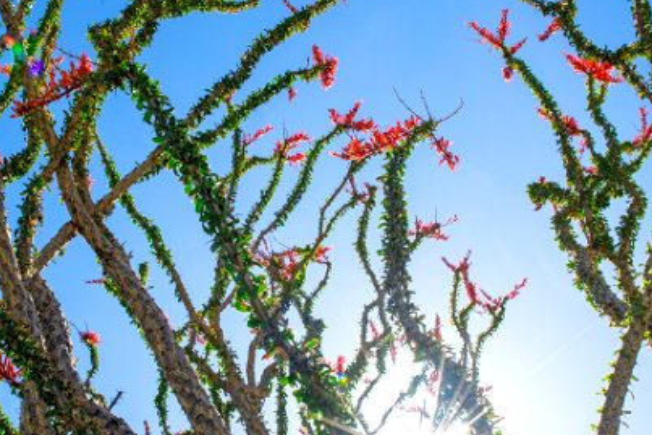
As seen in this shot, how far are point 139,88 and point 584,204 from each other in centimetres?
509

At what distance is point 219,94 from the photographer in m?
7.54

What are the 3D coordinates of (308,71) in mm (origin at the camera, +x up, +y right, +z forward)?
(1419, -190, 9229)

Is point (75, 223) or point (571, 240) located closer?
point (75, 223)

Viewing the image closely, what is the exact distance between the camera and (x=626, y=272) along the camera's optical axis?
29.2 ft

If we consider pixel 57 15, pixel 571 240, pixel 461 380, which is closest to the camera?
pixel 461 380

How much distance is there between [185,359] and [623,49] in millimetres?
5766

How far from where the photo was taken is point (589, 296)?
933cm

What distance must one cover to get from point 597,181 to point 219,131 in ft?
12.6

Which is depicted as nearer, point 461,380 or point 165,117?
point 165,117

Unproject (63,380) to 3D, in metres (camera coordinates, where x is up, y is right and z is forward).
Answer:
(-0.99, -1.58, 5.45)

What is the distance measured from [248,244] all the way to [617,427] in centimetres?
432

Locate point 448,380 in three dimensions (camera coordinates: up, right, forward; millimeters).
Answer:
(-1169, 864, 6715)

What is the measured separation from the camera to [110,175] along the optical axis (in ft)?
30.7

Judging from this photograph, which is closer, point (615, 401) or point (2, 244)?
point (2, 244)

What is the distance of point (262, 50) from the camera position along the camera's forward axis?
7.80m

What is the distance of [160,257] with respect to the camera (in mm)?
8829

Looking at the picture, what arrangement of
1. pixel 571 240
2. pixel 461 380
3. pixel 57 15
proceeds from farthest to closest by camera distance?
pixel 571 240
pixel 57 15
pixel 461 380

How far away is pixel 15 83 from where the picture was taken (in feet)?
25.9

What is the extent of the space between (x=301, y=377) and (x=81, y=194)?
9.07ft

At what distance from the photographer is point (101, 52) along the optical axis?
24.0 ft

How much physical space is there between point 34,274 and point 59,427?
2825 mm

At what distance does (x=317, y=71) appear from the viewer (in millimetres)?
9295
